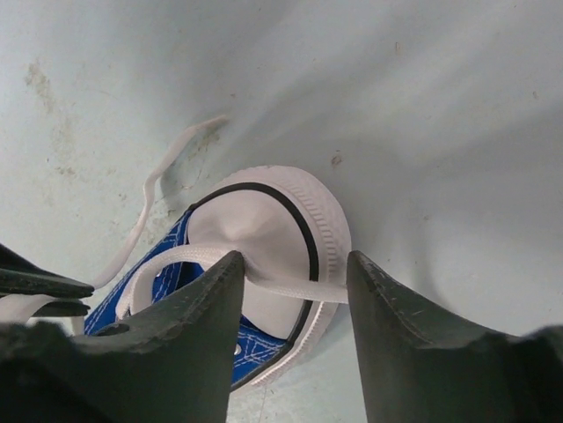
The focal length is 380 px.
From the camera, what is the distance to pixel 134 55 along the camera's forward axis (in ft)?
0.716

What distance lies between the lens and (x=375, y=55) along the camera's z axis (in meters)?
0.159

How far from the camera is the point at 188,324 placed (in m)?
0.080

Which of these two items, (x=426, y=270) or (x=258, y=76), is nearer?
(x=426, y=270)

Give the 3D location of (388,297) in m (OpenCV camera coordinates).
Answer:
(0.027, 0.021, 0.093)

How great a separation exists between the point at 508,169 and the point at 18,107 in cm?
31.0

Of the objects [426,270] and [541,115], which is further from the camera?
[426,270]

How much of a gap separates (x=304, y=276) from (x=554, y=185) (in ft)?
0.326

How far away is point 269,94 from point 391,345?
0.138 metres

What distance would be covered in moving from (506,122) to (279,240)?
0.098m

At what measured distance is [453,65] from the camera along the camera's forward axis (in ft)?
0.479

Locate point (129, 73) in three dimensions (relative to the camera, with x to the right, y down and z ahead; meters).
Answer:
(-0.088, -0.080, 0.222)

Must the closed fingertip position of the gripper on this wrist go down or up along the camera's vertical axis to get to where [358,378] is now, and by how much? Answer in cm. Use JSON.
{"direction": "down", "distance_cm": 6.4}

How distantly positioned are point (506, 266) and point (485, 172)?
3.9 cm

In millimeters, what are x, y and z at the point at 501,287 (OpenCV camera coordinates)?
(90, 31, 150)

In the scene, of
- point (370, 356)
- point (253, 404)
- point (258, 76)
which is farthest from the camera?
point (253, 404)

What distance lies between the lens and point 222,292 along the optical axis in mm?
109

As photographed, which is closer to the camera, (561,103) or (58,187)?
(561,103)

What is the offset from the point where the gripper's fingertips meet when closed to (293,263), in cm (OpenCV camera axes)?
(0.0, 0.1, -0.5)

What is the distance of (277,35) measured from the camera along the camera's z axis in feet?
0.582

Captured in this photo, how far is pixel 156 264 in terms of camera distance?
6.46 inches

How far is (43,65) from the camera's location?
25.4 cm

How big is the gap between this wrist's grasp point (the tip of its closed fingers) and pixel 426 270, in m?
0.060

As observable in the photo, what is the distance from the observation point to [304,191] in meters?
0.149

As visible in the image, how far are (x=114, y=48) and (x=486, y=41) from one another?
197 mm

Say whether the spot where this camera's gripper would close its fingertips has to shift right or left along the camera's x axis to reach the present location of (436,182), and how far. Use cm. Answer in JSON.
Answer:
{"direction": "right", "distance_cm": 6.0}

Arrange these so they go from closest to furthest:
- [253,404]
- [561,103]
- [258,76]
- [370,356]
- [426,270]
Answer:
1. [370,356]
2. [561,103]
3. [426,270]
4. [258,76]
5. [253,404]
